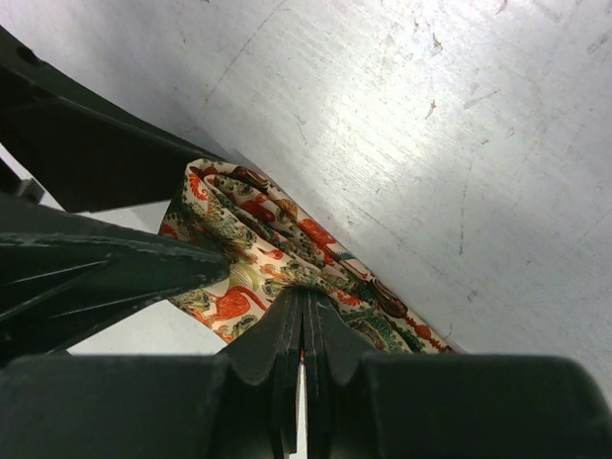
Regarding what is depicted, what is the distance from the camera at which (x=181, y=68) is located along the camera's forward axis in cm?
15.9

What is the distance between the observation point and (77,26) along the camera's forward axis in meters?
0.180

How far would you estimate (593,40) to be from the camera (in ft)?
0.302

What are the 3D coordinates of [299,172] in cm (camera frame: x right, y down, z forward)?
(-0.3, -2.2, 15.0)

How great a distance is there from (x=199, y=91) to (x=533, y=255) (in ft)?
0.447

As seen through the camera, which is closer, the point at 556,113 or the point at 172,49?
the point at 556,113

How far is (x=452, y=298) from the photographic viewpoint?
137 millimetres

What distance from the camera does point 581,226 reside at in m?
0.108

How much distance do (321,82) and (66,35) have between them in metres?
0.141

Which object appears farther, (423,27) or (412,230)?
(412,230)

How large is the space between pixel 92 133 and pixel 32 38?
112 millimetres

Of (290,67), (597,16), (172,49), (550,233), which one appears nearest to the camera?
(597,16)

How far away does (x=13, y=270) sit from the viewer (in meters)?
0.109

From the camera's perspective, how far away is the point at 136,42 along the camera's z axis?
0.165m

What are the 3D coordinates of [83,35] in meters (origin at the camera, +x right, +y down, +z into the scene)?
(-0.104, -0.091, 0.181)

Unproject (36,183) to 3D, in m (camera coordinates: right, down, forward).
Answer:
(-0.120, -0.020, 0.170)

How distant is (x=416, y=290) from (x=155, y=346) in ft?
0.650

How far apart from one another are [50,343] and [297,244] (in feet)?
0.296

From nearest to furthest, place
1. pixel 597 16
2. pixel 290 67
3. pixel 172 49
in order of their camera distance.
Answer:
pixel 597 16 < pixel 290 67 < pixel 172 49

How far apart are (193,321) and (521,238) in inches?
7.06

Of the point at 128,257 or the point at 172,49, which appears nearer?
the point at 128,257

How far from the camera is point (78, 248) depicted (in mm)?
109

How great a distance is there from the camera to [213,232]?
0.140 m
